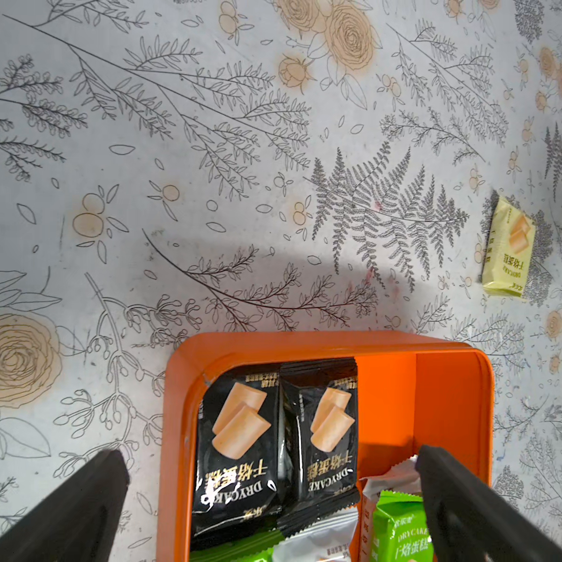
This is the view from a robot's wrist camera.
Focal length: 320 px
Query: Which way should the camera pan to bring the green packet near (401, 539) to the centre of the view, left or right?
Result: right
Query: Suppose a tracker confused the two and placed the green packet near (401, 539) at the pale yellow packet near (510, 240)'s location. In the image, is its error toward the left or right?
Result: right
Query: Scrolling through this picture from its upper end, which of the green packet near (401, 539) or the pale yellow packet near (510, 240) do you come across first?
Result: the pale yellow packet
